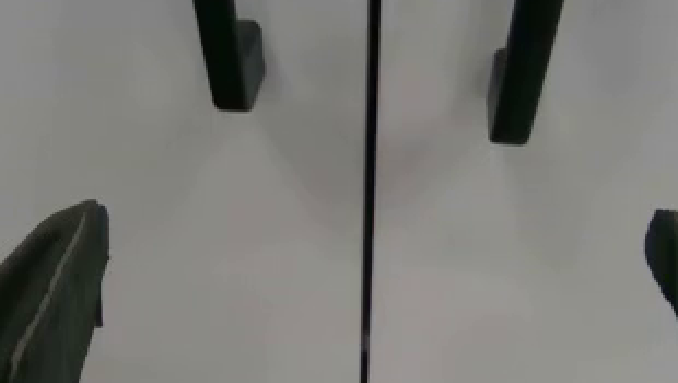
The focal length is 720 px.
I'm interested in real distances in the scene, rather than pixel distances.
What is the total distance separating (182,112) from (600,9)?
0.400 ft

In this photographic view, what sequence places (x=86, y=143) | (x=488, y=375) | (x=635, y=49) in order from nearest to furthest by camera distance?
(x=635, y=49) → (x=86, y=143) → (x=488, y=375)

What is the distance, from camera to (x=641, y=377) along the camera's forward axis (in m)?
0.279

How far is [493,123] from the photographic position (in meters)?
0.185

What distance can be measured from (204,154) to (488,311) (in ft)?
0.390

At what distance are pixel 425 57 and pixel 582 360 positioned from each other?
149 mm

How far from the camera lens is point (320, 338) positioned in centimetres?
29.6

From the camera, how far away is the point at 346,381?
1.038 ft

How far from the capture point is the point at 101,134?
0.775 feet

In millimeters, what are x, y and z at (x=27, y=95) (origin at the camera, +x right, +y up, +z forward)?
(-99, 30, 229)

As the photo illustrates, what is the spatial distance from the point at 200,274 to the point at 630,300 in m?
0.159

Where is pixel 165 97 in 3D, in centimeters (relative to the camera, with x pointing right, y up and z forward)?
(-5.3, 2.8, 22.0)

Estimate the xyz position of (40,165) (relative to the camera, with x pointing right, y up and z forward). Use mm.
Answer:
(-105, 9, 252)

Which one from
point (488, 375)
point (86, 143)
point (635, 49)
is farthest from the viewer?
point (488, 375)

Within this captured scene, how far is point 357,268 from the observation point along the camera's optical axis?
0.856 ft

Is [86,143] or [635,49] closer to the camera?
[635,49]

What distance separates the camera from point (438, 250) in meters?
0.247

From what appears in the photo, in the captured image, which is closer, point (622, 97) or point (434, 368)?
point (622, 97)

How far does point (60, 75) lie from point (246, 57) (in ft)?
0.233

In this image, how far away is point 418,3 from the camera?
0.608 feet

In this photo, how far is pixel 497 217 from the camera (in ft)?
0.762

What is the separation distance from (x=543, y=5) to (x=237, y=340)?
0.206m

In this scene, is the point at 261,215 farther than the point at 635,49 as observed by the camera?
Yes
